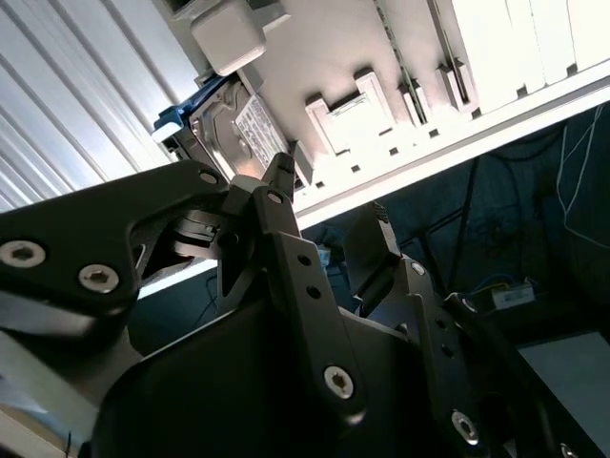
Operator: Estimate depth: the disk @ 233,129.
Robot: 243 millimeters
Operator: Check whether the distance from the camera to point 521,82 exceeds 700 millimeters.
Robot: no
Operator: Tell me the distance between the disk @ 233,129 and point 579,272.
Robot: 1654 millimeters
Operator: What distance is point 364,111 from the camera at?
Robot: 325 millimeters
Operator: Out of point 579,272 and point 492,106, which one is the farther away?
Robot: point 579,272
